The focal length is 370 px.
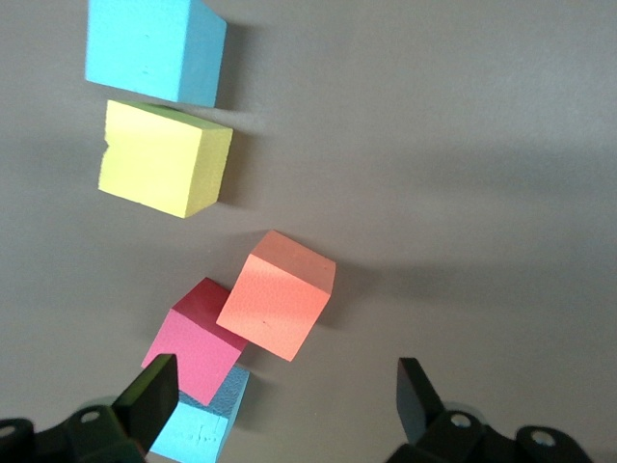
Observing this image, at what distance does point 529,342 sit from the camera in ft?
0.998

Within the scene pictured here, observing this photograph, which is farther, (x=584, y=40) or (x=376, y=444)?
(x=376, y=444)

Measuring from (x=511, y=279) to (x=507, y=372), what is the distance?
0.282 feet

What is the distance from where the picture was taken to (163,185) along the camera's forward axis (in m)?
0.239

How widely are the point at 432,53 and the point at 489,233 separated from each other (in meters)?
0.137

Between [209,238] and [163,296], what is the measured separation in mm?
73

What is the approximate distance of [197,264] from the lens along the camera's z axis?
31.8 centimetres

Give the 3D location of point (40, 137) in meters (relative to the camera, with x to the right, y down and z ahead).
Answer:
(-0.220, -0.080, 0.302)

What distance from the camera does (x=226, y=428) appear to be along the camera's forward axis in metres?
0.298

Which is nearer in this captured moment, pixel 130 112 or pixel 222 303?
pixel 130 112

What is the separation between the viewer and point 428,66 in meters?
0.255

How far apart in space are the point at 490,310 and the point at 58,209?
37.1 centimetres

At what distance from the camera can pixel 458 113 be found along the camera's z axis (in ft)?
0.858

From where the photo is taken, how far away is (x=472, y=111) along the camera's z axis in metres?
0.260

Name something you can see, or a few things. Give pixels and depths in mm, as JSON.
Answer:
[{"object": "light blue block", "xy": [198, 426], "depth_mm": 294}, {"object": "red block", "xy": [194, 340], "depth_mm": 270}, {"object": "orange block", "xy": [277, 294], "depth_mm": 249}]

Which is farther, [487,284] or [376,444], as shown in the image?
[376,444]

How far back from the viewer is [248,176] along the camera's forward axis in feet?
0.955

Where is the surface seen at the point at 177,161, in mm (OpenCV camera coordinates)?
(-84, -46, 233)
